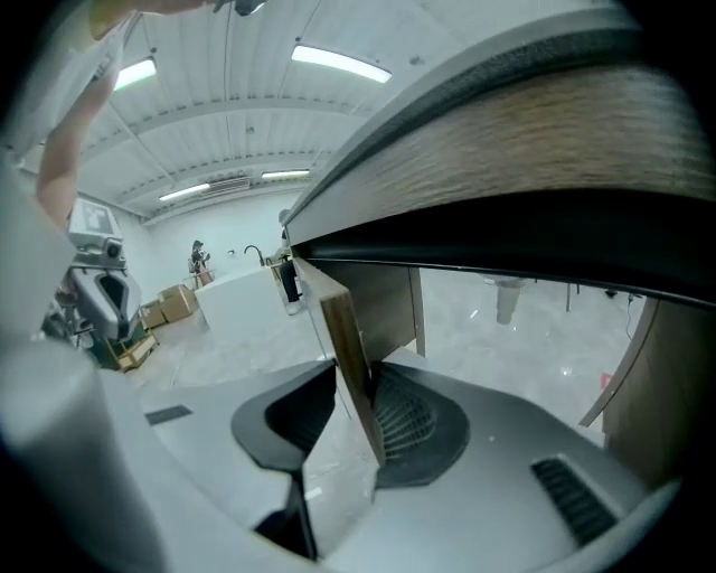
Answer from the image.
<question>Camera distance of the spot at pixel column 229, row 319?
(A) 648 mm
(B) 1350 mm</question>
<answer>B</answer>
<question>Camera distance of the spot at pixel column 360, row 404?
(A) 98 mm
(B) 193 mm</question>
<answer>A</answer>
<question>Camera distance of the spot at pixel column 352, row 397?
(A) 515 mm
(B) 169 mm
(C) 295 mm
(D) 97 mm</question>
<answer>D</answer>
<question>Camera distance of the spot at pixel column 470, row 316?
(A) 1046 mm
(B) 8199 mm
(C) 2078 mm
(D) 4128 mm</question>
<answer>A</answer>
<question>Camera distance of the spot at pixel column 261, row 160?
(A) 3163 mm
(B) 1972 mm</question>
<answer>A</answer>
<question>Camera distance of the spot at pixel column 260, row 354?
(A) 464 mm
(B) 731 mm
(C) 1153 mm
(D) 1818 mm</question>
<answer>C</answer>
